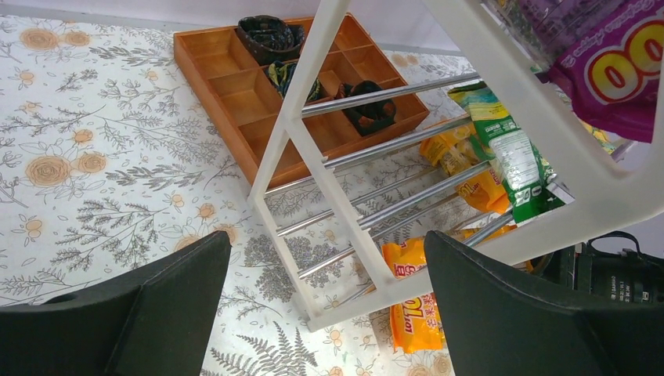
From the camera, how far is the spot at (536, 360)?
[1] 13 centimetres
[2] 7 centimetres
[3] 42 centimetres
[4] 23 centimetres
2
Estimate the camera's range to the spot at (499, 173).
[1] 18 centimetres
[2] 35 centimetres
2
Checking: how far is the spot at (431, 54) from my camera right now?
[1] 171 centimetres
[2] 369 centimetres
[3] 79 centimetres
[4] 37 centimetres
3
